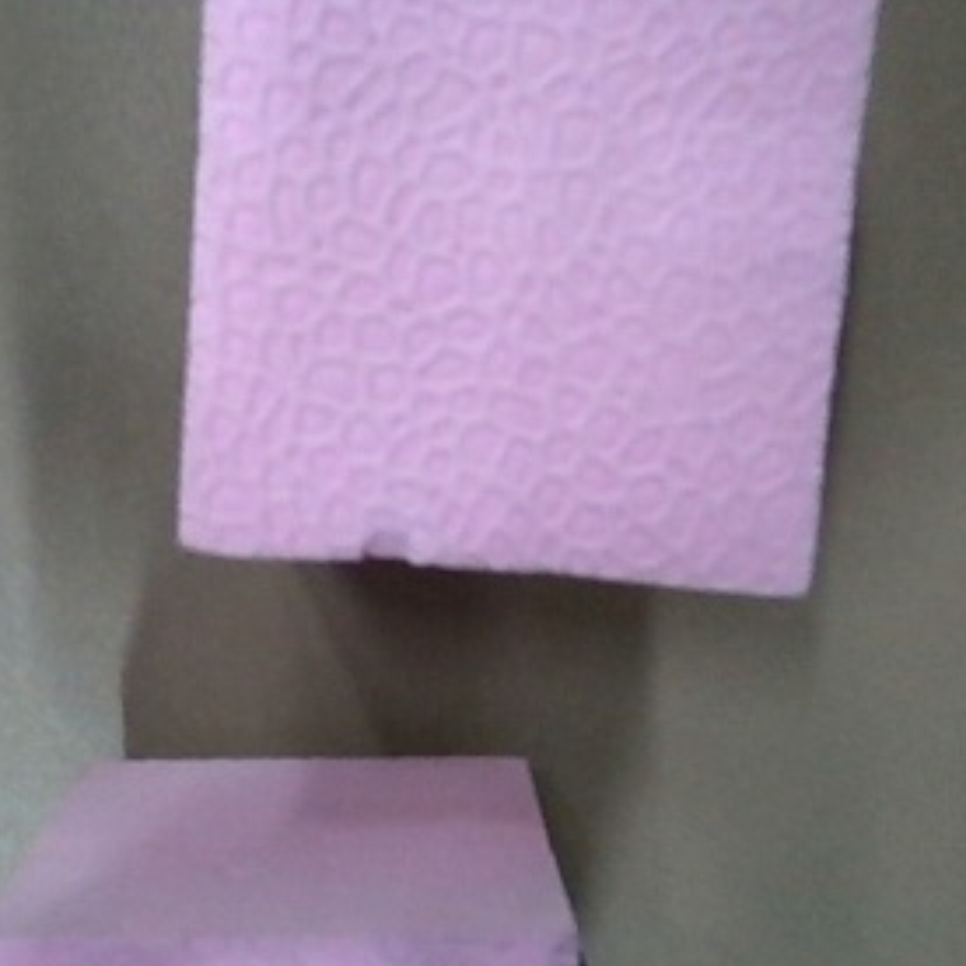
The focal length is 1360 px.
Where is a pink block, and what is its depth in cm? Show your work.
Pixel: (523, 204)
Edge pixels: (198, 220), (844, 267)
Span in pixels = sqrt((844 - 198)^2 + (267 - 220)^2) = 648 px
Real span ≈ 5.8 cm
Depth = focal length * real span / span in pixels = 1360 * 5.8 / 648 = 12.2 cm
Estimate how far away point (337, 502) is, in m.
0.12
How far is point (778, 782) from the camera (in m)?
0.19
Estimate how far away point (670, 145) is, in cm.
12.0
